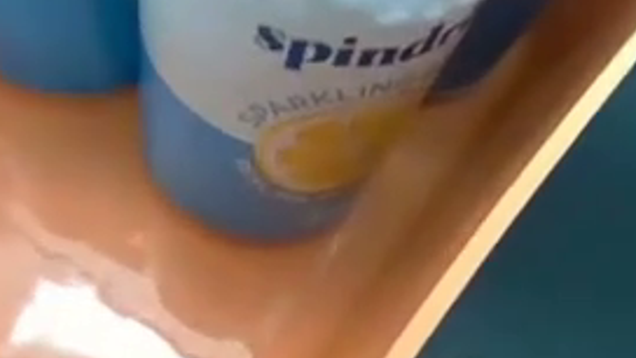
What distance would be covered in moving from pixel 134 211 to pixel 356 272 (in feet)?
0.22

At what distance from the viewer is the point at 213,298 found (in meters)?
0.22

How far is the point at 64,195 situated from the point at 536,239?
0.14 metres

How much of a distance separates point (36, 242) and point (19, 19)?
0.06 m

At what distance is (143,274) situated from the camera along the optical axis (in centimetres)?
21.5

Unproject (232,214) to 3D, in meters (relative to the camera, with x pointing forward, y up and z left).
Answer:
(0.202, -0.010, 0.022)

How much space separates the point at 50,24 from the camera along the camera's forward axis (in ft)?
0.65

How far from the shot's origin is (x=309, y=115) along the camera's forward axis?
0.491 feet

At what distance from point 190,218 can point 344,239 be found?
45mm

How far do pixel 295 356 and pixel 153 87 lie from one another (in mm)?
82

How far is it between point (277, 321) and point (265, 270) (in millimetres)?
16

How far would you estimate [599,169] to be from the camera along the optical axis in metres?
0.24

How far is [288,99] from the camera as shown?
146mm

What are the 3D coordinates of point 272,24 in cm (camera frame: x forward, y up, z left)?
(13.0, 2.5, 0.7)

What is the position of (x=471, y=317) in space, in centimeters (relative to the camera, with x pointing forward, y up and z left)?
(21.4, -4.0, -4.4)

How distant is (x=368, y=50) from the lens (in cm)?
13.2

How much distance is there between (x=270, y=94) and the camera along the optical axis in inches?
5.75

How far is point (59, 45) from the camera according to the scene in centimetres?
20.6
